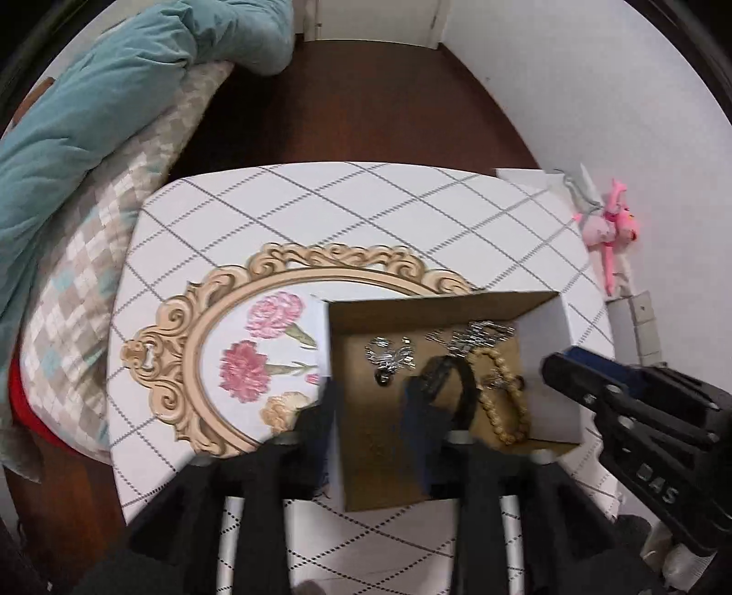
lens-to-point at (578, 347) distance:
0.136m
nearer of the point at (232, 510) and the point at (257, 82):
The point at (232, 510)
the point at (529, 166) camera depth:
0.917m
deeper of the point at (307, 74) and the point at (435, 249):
The point at (307, 74)
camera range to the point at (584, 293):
0.265m
